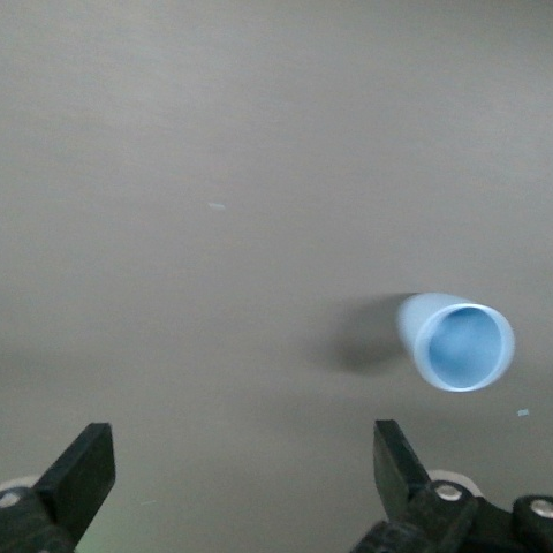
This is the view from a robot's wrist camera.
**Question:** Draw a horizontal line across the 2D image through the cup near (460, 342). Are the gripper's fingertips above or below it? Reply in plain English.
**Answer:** The gripper's fingertips appear below the cup near (460, 342) in the 2D image.

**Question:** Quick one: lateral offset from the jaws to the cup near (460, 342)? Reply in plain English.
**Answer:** The lateral shift required before the jaws line up with the cup near (460, 342) is 199 millimetres to the right.

